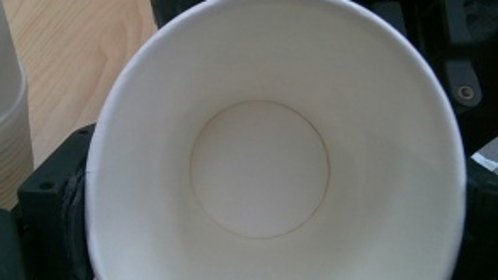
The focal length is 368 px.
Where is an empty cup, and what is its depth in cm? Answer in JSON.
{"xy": [264, 182], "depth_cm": 10.2}
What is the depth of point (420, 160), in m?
0.07
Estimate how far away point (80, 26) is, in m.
0.36
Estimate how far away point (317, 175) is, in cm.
9.8
